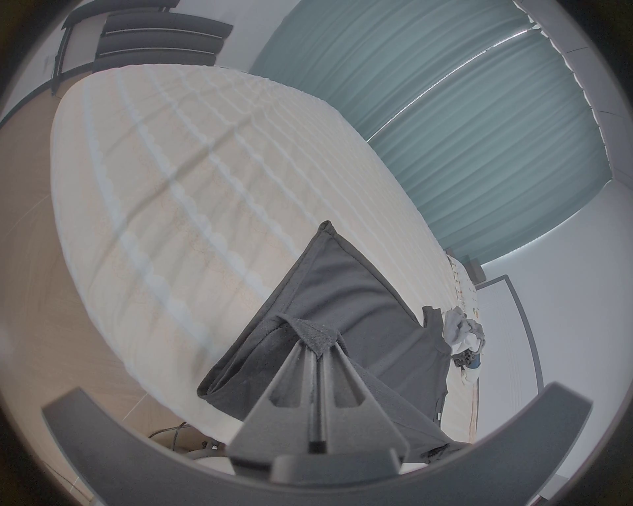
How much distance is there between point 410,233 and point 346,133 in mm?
614

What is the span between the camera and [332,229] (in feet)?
0.971

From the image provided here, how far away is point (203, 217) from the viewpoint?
0.561ft

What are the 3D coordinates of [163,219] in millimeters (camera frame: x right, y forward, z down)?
(-158, 139, -35)

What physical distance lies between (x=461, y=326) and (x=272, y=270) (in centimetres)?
71.9

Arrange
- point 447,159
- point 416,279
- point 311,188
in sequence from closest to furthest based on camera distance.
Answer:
1. point 311,188
2. point 416,279
3. point 447,159

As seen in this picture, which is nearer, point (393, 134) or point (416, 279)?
point (416, 279)

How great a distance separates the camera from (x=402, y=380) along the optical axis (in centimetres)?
25.9

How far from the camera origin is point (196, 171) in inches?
7.20

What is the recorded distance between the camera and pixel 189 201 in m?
0.165

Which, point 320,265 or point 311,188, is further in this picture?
point 311,188

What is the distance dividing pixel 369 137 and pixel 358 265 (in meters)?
1.461

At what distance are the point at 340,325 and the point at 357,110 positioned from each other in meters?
1.659

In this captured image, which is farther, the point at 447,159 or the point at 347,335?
the point at 447,159

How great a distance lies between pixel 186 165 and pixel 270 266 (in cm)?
17.6

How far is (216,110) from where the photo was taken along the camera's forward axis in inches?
9.65

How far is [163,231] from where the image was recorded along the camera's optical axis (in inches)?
5.34

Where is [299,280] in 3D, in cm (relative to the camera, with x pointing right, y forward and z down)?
(-2.1, 21.6, 3.6)

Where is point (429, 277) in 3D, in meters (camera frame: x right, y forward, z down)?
(0.464, 0.620, 0.099)

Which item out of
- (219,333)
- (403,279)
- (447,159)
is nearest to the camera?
(219,333)

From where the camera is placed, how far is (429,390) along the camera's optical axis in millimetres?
298

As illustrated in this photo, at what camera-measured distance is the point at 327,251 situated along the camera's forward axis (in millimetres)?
273

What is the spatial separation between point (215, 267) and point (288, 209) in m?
0.146
